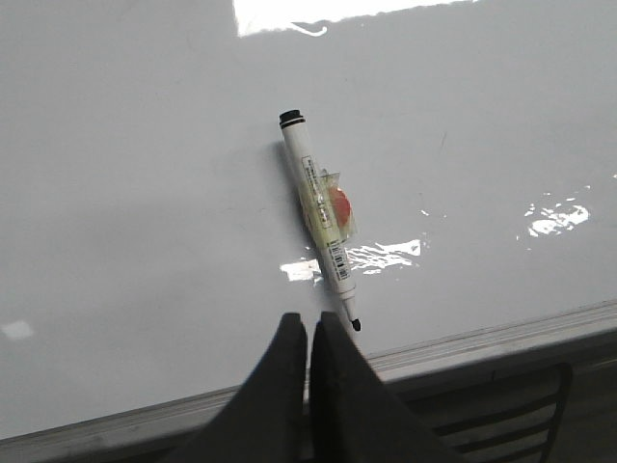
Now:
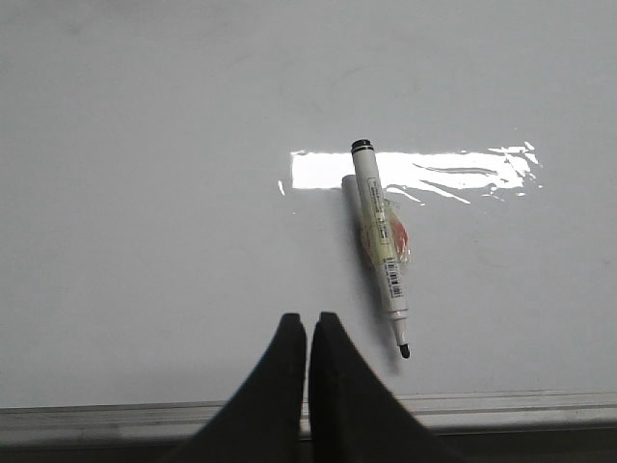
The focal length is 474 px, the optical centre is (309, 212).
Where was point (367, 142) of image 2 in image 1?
[297, 112]
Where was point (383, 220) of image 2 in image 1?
[322, 202]
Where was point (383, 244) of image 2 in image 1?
[325, 228]
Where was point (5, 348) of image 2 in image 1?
out of view
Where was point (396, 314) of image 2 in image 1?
[345, 295]
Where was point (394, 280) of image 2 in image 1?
[340, 262]
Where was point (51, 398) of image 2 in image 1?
[31, 424]
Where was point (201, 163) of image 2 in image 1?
[117, 156]
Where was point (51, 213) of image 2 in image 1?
out of view
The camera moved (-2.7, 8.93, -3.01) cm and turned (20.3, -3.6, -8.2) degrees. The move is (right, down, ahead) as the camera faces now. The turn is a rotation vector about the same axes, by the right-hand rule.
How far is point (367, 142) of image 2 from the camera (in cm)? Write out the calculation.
In image 1: (297, 112)
Lens distortion: small
Corrected for the turn = (297, 112) rotated by (-20.3, 3.6, 8.2) degrees = (329, 283)
Disparity in y = 283 - 142 = 141 px
Pixels from centre = 283 - 212 = 71 px
Depth = (focal length * move down - pixels from centre * move ahead) / disparity = (474 * 8.93 - 71 * (-3.01)) / 141 = (4232.82 - (-213.71)) / 141 = 4446.53 / 141 = 31.5 cm
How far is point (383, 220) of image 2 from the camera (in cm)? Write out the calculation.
In image 1: (322, 202)
Lens distortion: small
Corrected for the turn = (322, 202) rotated by (-20.3, 3.6, 8.2) degrees = (343, 380)
Disparity in y = 380 - 220 = 160 px
Pixels from centre = 380 - 212 = 168 px
Depth = (focal length * move down - pixels from centre * move ahead) / disparity = (474 * 8.93 - 168 * (-3.01)) / 160 = (4232.82 - (-505.68)) / 160 = 4738.5 / 160 = 29.6 cm
